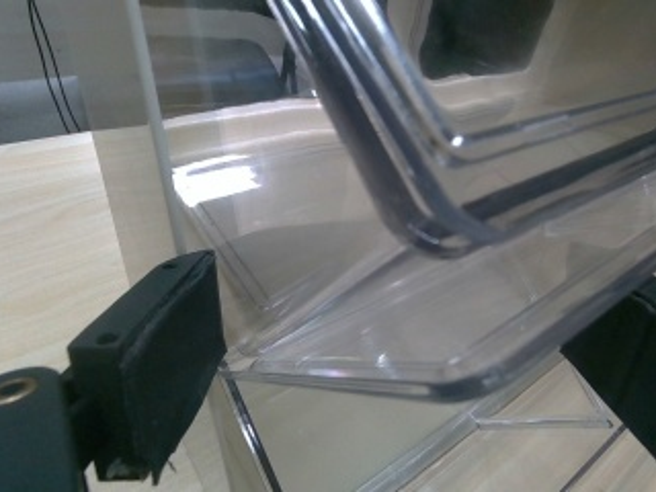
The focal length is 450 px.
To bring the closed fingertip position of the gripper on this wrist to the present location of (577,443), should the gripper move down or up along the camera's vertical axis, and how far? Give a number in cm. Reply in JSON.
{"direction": "down", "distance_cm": 10.4}

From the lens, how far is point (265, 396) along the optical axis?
0.792ft

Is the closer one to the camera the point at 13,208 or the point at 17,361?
the point at 17,361

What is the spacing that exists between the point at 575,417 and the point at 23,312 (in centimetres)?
32.8

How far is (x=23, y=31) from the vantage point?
130.4 cm

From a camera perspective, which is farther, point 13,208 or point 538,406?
point 13,208

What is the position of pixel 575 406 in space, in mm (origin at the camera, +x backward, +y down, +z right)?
(-260, 97, 149)

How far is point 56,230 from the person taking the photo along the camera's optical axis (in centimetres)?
31.6

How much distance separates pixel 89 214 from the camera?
0.33 meters

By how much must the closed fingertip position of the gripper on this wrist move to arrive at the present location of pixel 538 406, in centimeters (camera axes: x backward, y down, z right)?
(-14.3, 8.8, 10.9)

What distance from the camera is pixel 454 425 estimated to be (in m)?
0.24

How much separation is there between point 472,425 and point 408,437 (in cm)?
3.8

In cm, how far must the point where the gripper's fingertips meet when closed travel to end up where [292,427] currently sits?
15.0

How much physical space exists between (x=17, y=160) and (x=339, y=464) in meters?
0.34

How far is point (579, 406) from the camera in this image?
260 mm

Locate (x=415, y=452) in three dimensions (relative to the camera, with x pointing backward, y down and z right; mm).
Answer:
(-228, 107, 45)

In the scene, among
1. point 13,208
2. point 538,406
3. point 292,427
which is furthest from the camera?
point 13,208

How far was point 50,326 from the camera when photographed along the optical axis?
259 millimetres

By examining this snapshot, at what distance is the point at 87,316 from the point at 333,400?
152 millimetres

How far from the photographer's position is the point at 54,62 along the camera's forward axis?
1383 mm

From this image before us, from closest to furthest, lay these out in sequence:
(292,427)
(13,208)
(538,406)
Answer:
1. (292,427)
2. (538,406)
3. (13,208)

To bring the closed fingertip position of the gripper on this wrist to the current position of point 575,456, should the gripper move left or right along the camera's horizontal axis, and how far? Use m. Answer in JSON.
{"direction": "right", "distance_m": 0.122}

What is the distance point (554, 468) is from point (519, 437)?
22 millimetres

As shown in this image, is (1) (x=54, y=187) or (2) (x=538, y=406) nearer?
(2) (x=538, y=406)

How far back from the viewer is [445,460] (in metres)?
0.23

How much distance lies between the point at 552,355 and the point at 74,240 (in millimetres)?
330

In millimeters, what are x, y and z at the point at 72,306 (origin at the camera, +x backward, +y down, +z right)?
(-271, 36, -152)
